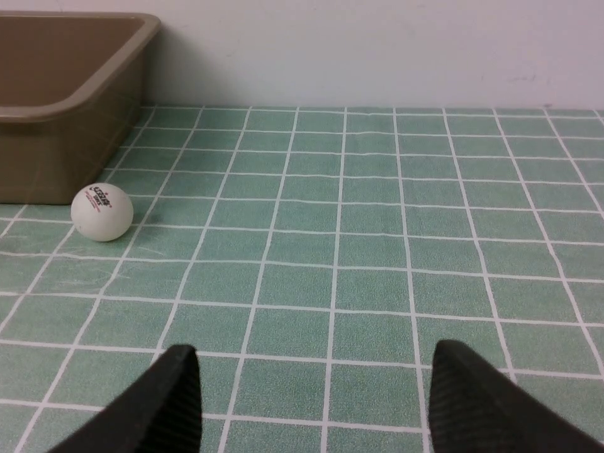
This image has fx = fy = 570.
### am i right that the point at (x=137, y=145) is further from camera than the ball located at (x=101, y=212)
Yes.

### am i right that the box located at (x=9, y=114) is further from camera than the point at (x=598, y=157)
No.

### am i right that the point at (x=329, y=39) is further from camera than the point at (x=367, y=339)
Yes.

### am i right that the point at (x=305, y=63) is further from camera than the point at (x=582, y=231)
Yes.

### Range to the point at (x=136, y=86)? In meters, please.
0.518

